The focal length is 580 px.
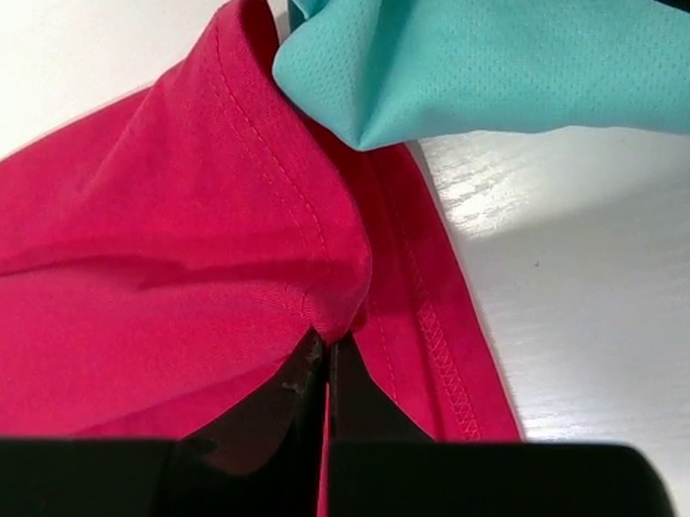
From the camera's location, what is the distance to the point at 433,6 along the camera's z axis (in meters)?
0.124

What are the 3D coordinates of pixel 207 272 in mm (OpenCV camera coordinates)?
(-47, 5, 199)

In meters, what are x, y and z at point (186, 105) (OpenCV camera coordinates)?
(-0.049, -0.047, 0.179)

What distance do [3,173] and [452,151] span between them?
0.187 metres

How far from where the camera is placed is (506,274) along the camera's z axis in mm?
171

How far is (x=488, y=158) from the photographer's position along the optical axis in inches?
6.55

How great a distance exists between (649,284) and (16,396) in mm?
261

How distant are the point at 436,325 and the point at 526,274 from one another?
0.103ft

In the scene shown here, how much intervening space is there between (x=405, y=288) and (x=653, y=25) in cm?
9.9

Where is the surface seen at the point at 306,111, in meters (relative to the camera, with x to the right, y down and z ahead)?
(-0.010, -0.037, 0.145)

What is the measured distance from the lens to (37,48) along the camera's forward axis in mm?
229

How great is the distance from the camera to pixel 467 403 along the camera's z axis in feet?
0.594

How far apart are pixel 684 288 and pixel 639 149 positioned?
0.039 meters

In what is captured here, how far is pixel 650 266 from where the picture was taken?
154 millimetres

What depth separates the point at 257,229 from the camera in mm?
187

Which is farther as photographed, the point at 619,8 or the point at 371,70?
the point at 371,70

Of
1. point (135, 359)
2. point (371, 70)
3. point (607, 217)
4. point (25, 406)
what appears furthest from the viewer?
point (25, 406)

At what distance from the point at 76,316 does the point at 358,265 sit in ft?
0.416

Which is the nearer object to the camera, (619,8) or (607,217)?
(619,8)

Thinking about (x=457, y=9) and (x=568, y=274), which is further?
(x=568, y=274)

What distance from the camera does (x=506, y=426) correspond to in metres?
0.179

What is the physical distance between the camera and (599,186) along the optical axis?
0.156 metres

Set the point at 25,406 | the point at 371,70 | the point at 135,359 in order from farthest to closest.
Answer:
the point at 25,406, the point at 135,359, the point at 371,70
